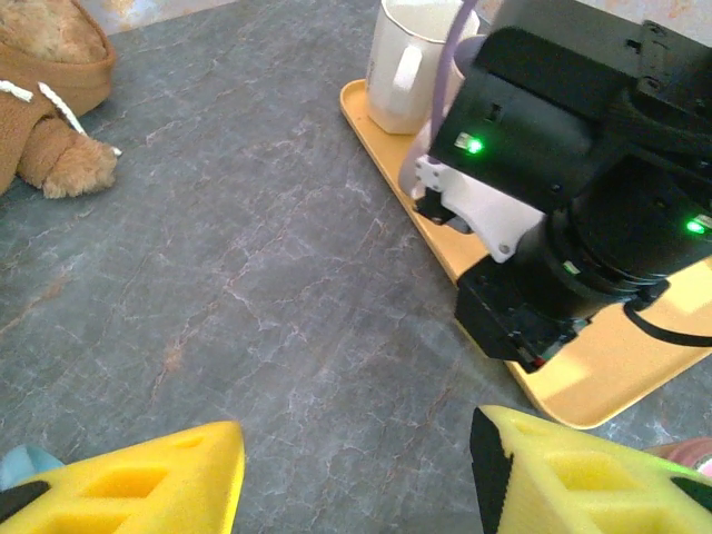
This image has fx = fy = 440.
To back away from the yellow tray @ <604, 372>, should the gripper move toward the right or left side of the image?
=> left
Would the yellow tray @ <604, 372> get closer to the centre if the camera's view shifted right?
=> yes
